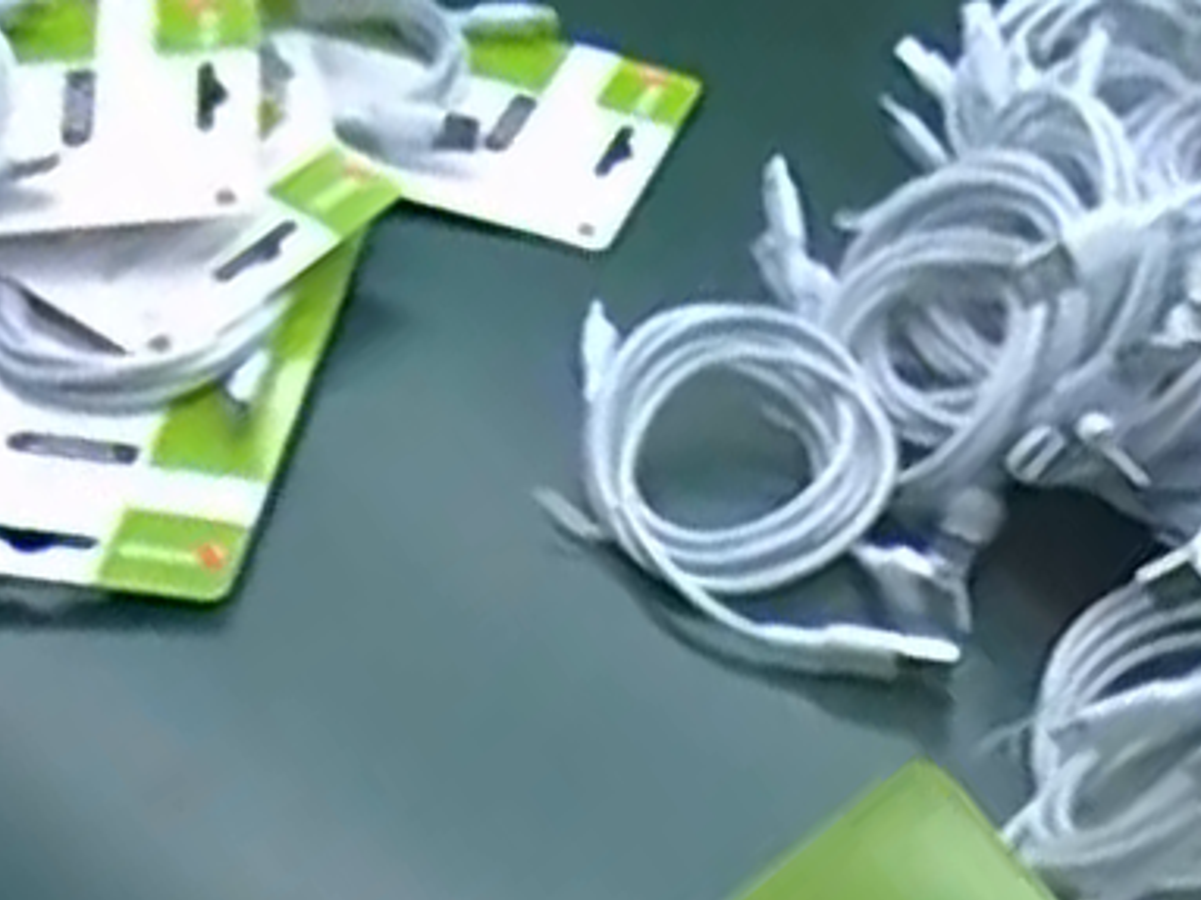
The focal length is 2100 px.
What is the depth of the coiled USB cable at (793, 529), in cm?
53.9
